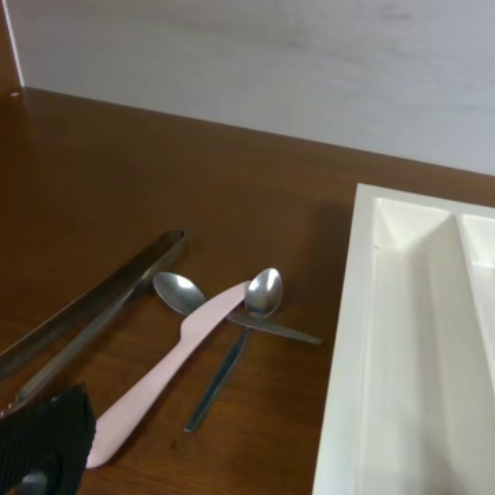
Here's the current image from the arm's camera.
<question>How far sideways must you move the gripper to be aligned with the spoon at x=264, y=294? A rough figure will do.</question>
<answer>left 3 centimeters</answer>
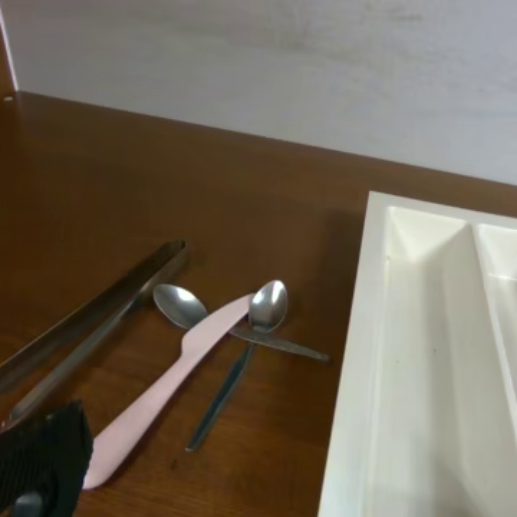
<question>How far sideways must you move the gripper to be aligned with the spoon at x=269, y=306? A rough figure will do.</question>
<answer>left 3 centimeters</answer>
